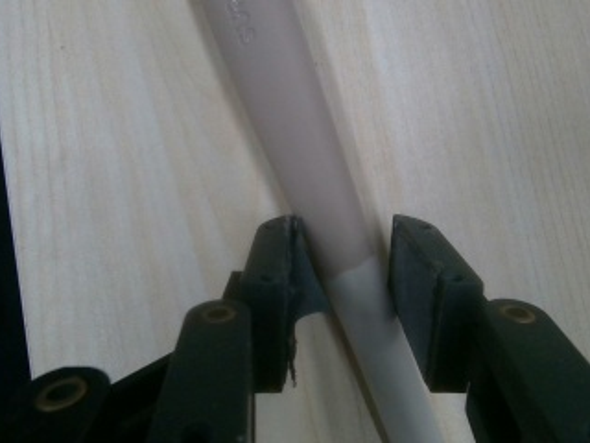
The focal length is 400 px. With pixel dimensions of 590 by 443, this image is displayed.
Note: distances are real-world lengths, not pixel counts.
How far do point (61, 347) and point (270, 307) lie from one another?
77 mm

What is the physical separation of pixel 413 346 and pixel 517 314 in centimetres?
2.2

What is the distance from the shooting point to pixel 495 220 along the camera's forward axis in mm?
114

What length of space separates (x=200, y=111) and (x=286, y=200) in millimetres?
38

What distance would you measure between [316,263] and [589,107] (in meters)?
0.095

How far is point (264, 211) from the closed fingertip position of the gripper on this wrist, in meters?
0.023

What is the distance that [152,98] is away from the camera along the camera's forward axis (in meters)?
0.118

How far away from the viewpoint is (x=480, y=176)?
11.5 cm

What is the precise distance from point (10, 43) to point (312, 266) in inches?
4.38

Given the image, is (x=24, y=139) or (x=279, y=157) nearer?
(x=279, y=157)

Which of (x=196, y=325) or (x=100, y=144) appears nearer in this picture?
(x=196, y=325)

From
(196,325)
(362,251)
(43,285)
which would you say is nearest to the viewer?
(196,325)

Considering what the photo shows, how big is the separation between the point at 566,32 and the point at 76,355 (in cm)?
17.1

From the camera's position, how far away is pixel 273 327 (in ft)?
0.234

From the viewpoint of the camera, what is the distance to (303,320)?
97 millimetres

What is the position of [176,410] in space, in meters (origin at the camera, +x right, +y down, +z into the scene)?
(-0.015, 0.023, 0.049)

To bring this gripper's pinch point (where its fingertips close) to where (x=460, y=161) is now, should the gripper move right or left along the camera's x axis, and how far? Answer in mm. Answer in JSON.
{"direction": "right", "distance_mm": 36}

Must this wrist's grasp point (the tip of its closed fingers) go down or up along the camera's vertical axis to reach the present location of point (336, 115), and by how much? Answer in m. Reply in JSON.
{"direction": "up", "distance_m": 0.037}

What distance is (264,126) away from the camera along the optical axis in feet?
0.308

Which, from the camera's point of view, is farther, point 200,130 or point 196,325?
point 200,130

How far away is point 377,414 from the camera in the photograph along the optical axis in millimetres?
101

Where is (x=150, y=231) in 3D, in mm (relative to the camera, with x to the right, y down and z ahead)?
(-41, 3, 115)

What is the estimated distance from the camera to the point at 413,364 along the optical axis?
0.298ft

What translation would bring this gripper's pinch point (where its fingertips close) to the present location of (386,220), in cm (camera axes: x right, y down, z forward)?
(1.4, -0.7, 0.0)

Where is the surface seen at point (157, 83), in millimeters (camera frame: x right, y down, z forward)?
(-40, -40, 118)

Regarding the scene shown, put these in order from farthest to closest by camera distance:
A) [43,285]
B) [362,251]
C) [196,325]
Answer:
[43,285]
[362,251]
[196,325]

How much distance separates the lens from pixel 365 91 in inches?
4.60
